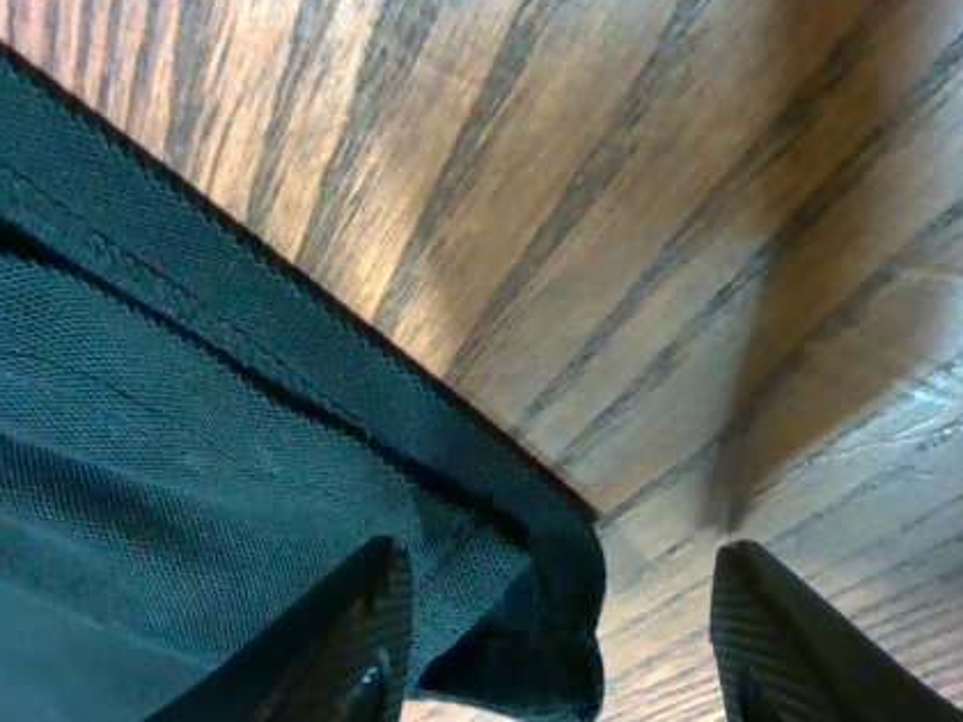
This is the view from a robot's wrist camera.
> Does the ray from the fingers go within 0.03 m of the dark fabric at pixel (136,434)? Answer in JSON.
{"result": false}
